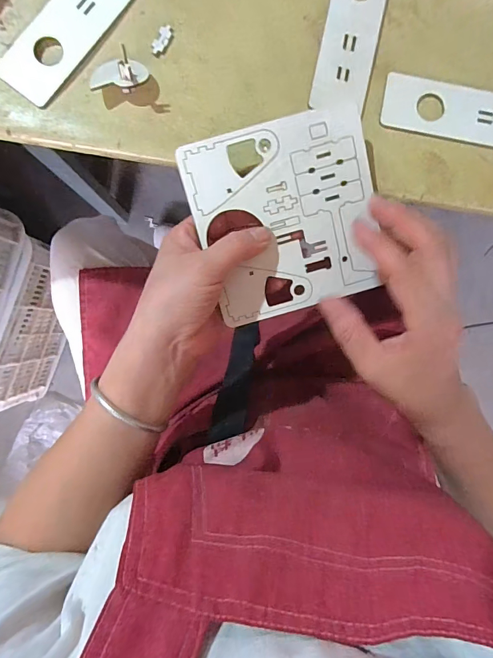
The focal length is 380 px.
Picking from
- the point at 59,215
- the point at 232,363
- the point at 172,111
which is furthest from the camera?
the point at 59,215

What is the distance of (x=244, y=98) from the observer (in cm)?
31.3

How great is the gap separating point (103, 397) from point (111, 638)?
0.498 ft

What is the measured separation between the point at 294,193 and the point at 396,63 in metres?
0.15

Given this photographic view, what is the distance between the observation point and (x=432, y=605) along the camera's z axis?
0.626 ft

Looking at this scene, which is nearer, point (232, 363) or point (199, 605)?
point (199, 605)

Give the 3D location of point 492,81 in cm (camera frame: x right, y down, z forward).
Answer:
(20.9, -21.0, 32.3)

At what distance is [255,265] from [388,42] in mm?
220

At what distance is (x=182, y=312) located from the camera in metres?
0.27

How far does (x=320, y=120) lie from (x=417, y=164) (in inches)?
3.73

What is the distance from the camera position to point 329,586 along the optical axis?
8.08 inches

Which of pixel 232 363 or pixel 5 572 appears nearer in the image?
pixel 5 572

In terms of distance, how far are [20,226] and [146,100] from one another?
53.0cm

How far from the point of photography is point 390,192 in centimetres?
31.6

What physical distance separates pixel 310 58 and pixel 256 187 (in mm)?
122

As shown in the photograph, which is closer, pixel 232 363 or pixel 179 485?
pixel 179 485

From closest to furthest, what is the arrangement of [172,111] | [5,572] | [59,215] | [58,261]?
[5,572], [172,111], [58,261], [59,215]

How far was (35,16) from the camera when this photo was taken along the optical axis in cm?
30.3

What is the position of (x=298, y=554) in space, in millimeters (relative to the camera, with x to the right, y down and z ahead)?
(29, 127, 215)

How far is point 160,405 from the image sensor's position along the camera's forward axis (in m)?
0.30

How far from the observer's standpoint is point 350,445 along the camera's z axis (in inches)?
12.77

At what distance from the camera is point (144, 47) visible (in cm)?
30.8

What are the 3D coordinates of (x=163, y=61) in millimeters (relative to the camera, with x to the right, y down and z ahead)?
(-68, -217, 310)
